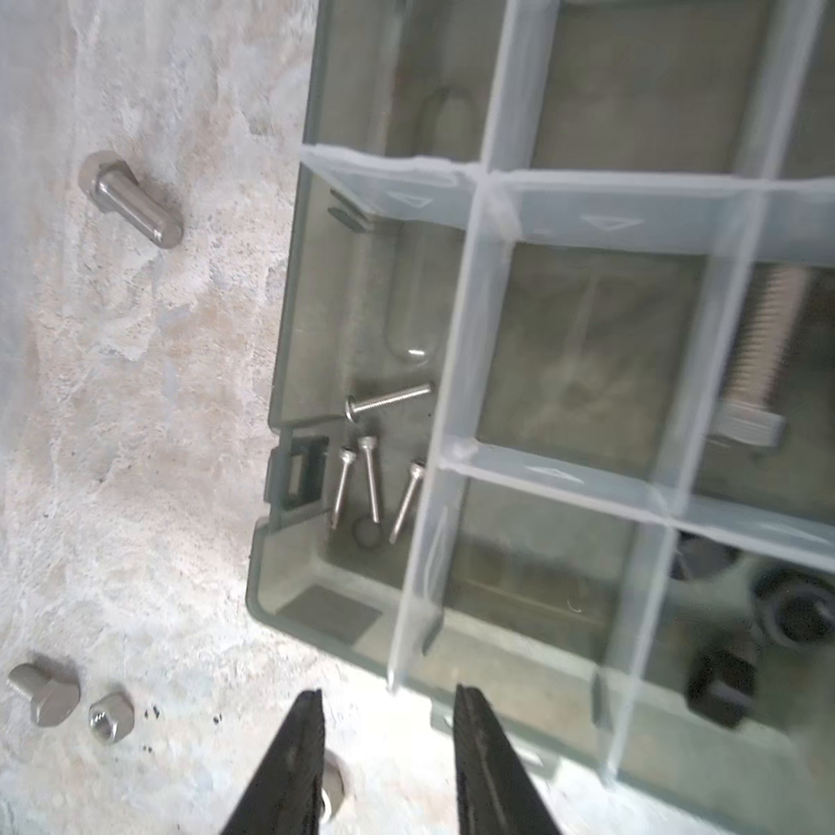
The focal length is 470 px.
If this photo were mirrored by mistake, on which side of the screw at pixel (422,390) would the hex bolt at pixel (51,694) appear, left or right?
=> right
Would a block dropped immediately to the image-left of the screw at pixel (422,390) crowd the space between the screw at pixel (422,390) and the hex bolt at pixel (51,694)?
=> yes
